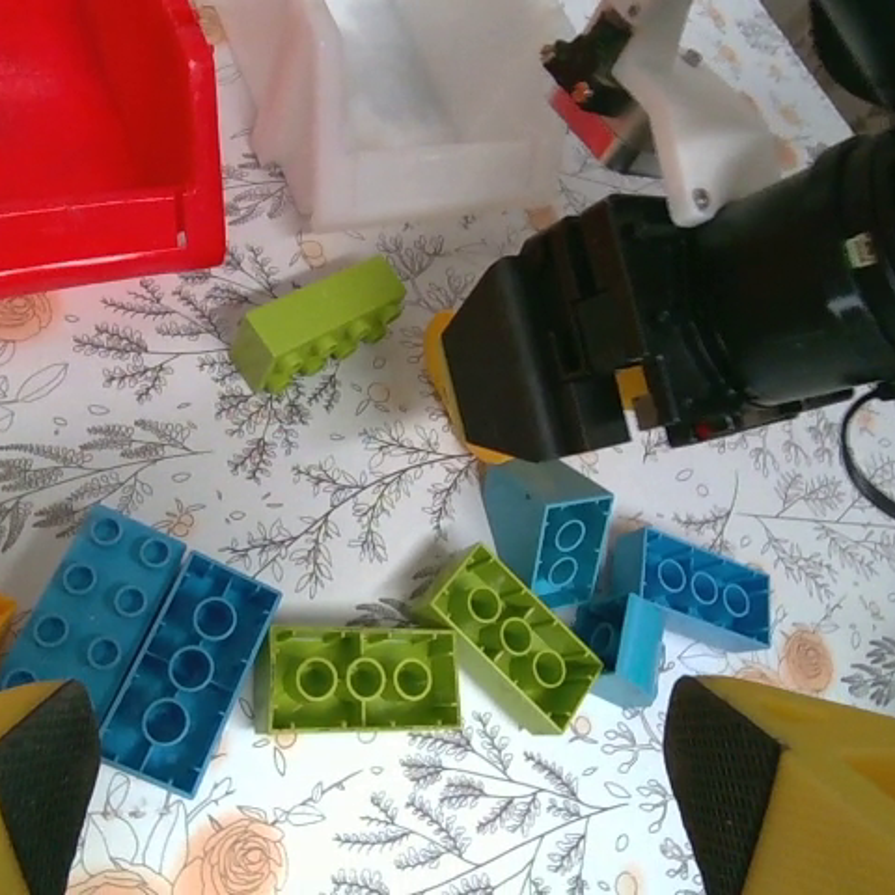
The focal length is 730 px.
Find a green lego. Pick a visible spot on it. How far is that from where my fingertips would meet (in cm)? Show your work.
Where the fingertips would meet: at (380, 714), depth ≈ 9.4 cm
Green lego: at (319, 321), depth ≈ 25.9 cm
Forward = object depth − fingertip depth = 25.9 − 9.4 = 16.5 cm
Right of the fingertips ≈ -1.8 cm
Down from the fingertips ≈ -8.0 cm
Total distance = √(forward² + right² + down²) = √(16.5² + (-1.8)² + (-8.0)²) = 18.4 cm
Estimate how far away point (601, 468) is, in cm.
32.0
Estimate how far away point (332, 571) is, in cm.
26.1
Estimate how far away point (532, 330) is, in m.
0.21
